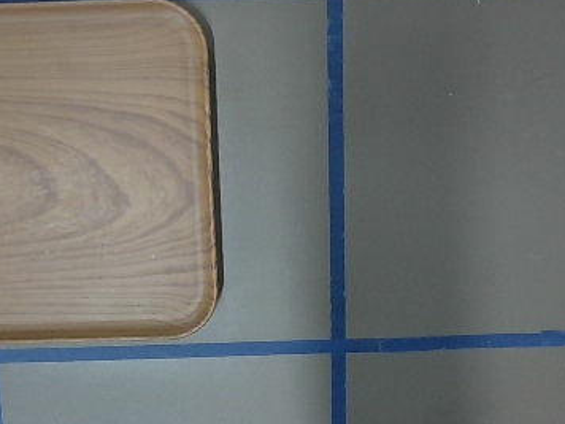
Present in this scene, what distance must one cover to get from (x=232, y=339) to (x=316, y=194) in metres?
0.116

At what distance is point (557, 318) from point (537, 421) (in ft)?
0.253

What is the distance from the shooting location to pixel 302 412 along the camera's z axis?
524mm

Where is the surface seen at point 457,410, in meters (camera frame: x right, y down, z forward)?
(0.122, 0.139, 0.527)

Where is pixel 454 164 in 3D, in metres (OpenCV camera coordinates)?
(0.113, -0.031, 0.487)

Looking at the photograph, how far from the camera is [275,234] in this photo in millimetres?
493

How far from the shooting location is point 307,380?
51.8 centimetres

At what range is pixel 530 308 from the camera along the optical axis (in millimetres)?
511

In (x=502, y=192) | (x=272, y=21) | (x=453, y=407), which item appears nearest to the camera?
(x=272, y=21)

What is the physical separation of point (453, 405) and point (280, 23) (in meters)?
0.290

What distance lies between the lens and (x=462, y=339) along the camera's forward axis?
0.515m

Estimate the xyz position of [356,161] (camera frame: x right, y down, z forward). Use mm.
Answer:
(48, -34, 484)

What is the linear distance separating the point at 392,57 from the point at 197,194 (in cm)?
15.4

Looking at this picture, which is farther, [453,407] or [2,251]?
[453,407]

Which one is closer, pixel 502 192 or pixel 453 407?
pixel 502 192

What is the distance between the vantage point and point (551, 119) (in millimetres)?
482

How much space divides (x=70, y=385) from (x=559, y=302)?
0.342 metres

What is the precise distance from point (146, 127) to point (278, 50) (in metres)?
0.099

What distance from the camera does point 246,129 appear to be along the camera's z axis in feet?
1.563

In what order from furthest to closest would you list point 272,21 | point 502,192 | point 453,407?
point 453,407, point 502,192, point 272,21

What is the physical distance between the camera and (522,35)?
46.9 centimetres

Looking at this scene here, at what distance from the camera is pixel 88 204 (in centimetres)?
48.2

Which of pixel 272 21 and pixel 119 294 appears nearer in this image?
pixel 272 21
